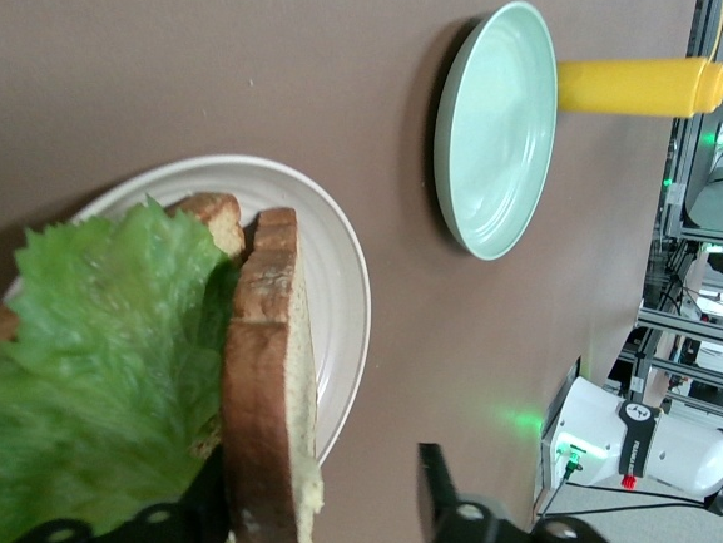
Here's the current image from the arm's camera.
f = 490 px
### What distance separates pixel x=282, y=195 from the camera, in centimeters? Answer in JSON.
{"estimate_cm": 23.8}

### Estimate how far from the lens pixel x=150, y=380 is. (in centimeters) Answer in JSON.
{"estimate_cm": 15.4}

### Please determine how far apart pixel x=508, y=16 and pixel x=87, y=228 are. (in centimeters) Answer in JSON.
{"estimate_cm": 34.0}

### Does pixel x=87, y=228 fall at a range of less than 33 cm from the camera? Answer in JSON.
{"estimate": true}

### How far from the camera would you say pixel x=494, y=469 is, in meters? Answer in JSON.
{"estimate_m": 0.655}

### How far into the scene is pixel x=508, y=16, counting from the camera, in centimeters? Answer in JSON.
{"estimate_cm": 36.5}

